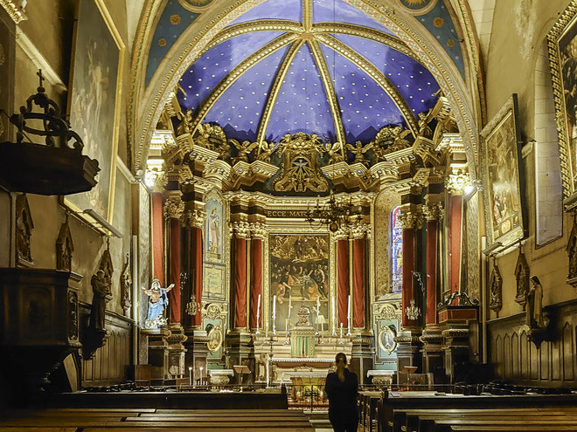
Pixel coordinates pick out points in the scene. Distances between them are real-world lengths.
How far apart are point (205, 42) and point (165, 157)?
3.87 m

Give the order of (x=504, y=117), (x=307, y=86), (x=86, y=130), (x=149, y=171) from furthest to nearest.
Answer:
(x=307, y=86)
(x=149, y=171)
(x=504, y=117)
(x=86, y=130)

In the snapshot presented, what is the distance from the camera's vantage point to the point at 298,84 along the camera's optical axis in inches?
932

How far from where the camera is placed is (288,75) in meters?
23.4

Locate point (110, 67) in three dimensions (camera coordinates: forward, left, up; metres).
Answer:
(13.44, 2.77, 2.31)

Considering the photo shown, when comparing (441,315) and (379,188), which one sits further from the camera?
(379,188)

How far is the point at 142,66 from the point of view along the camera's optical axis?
16.8 meters

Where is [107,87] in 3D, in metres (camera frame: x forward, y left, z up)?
(13.24, 2.77, 1.97)

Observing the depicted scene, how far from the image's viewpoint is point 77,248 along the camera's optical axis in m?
12.2

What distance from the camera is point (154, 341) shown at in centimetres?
1879

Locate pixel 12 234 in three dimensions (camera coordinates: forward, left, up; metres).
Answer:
(8.83, 2.81, -0.19)

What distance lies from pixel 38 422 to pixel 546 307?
811cm

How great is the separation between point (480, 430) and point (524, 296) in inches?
332

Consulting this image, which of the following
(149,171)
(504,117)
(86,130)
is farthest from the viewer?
(149,171)

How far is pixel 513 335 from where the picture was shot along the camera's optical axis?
14.5m

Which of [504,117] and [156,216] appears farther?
[156,216]

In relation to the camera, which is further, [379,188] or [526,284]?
[379,188]

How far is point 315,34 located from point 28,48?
40.0ft

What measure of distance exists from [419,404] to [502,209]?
19.5ft

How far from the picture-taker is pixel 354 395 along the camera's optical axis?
28.9 feet

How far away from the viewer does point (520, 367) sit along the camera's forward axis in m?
13.9

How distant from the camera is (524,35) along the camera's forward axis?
1411 centimetres

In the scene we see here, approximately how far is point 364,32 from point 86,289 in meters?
10.6
